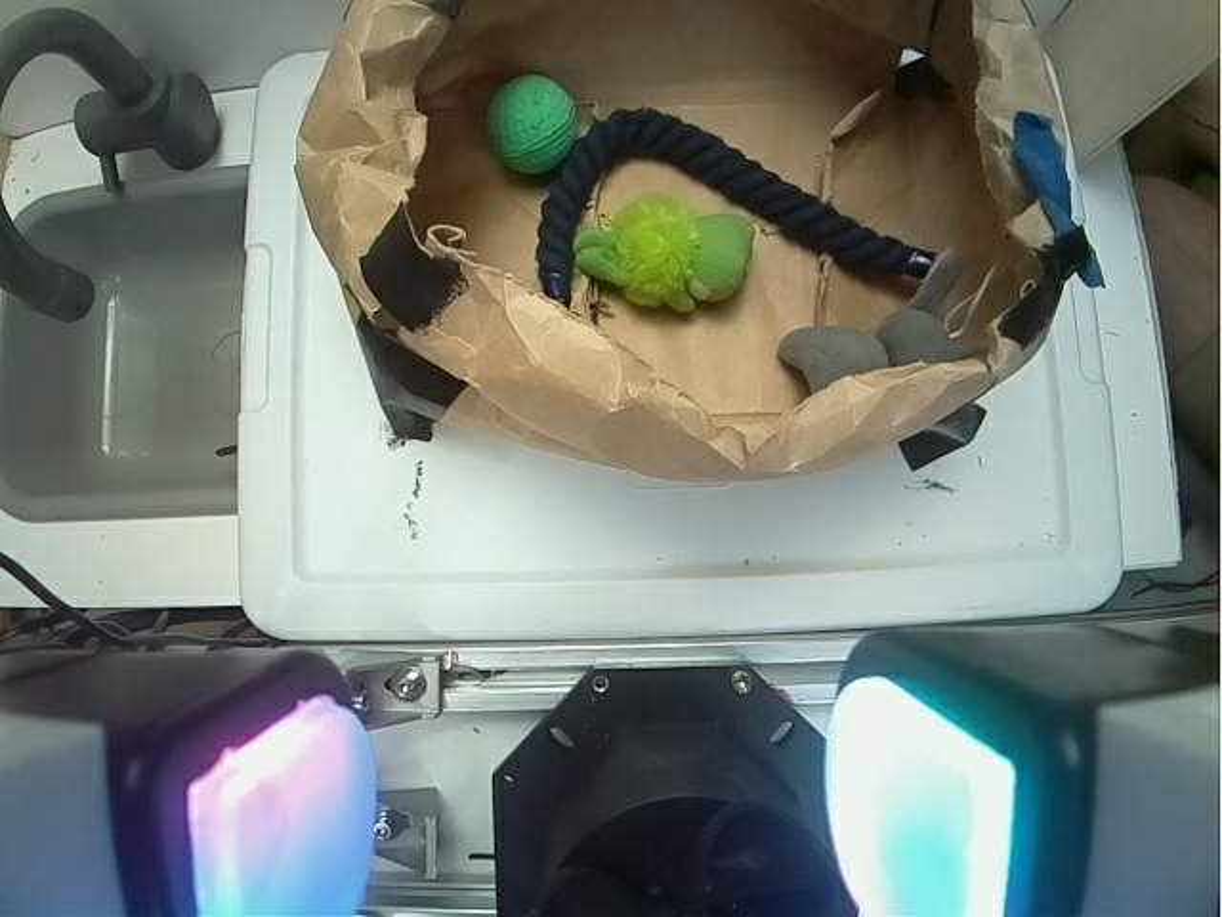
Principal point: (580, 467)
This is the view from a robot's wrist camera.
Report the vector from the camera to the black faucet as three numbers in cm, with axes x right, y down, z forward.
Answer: (-23.3, -17.7, 29.0)
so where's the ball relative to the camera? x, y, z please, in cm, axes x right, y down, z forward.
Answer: (-1.9, -14.7, 26.4)
